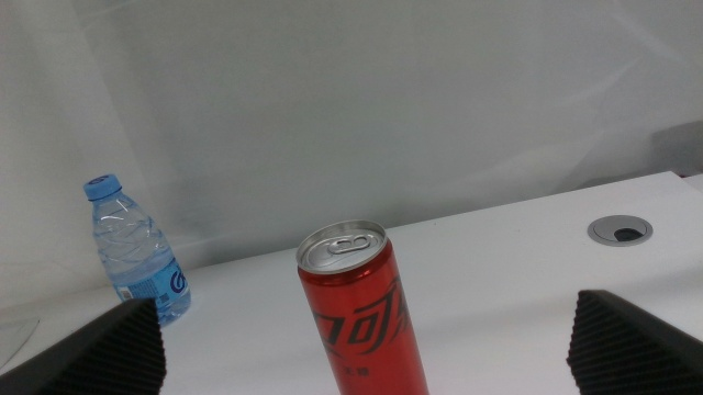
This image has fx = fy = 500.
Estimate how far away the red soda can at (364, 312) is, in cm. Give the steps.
Physical span ≈ 5.3 cm
Edge pixels: (316, 325), (406, 302)
Apparent span = √((406 − 316)² + (325 − 302)²) = 93 px
Distance = focal length × physical span ÷ apparent span = 500 × 5.3 ÷ 93 = 28.5 cm
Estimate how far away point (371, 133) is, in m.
0.578
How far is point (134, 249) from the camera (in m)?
0.502
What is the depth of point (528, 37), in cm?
54.3
